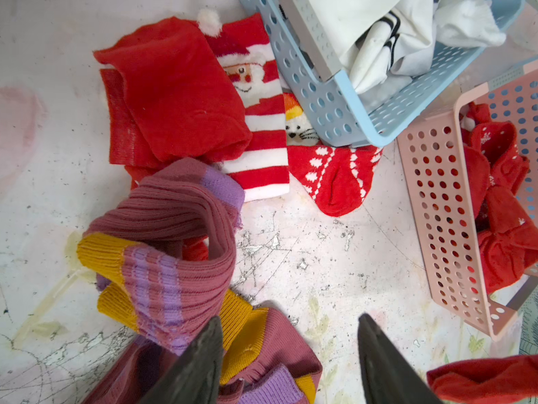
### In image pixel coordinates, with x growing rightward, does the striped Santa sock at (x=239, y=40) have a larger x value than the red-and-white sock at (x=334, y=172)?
no

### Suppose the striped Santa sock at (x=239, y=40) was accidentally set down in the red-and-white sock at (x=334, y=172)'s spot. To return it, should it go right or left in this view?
left

